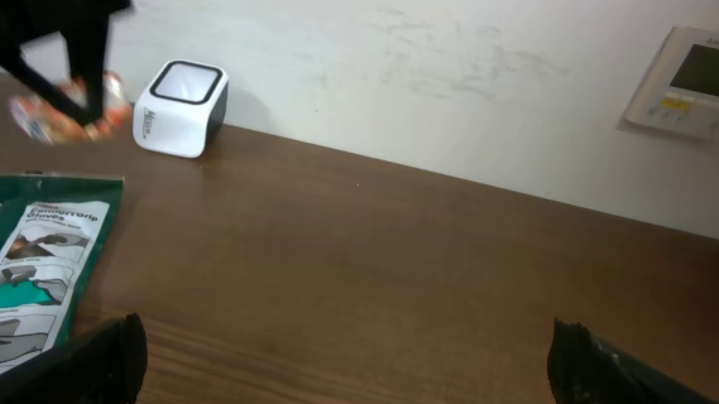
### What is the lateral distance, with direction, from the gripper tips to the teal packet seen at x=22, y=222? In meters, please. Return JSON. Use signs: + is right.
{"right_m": -0.261}

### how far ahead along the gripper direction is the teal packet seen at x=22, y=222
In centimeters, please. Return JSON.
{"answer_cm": 22.1}

